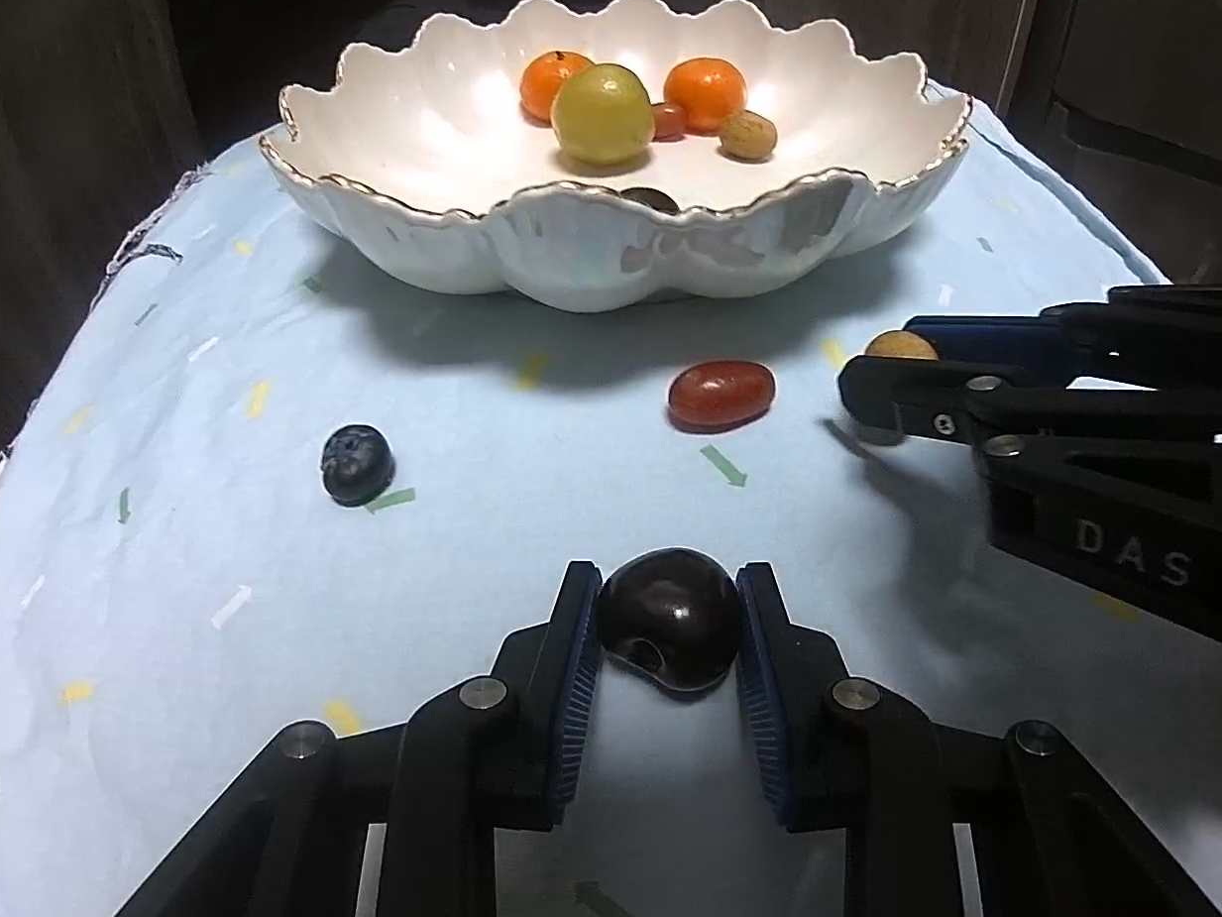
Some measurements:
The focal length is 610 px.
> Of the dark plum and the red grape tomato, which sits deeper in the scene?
the red grape tomato
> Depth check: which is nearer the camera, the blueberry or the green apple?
the blueberry
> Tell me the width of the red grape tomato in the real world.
1.8 centimetres
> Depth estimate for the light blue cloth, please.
11.2 centimetres
